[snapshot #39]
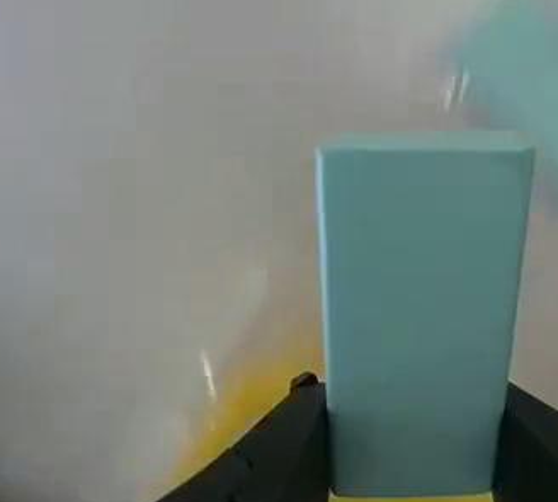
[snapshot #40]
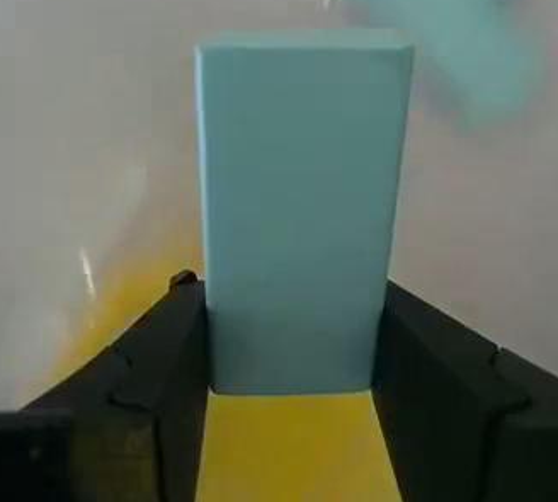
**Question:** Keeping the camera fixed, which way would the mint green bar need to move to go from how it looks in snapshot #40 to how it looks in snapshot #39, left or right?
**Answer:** right

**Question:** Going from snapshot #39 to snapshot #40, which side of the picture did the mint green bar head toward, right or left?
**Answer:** left

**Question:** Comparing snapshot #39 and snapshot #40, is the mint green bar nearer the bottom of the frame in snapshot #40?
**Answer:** no

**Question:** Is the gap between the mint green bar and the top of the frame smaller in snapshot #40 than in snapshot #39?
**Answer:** yes

